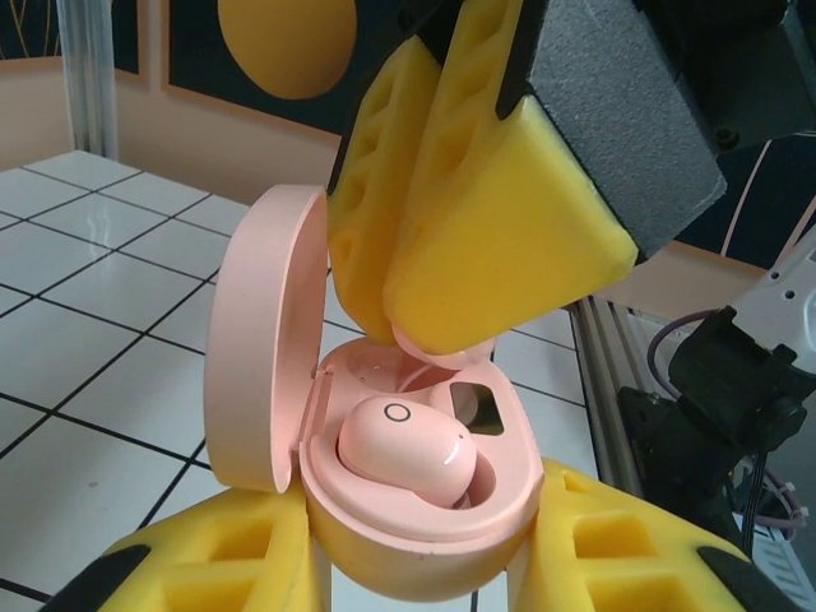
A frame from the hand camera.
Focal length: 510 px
<question>If an outpainting tool extended the scene outward past the pink earbud located at (400, 443), away from the lid located at (270, 292), which border would grow, right or left?
[A] right [B] left</question>
<answer>A</answer>
<question>Suppose a light puff of air blows the pink earbud located at (400, 443) slightly toward the camera's right. Do the pink earbud located at (400, 443) and the lid located at (270, 292) end up further apart or closer together?
[A] closer together [B] further apart</question>
<answer>B</answer>
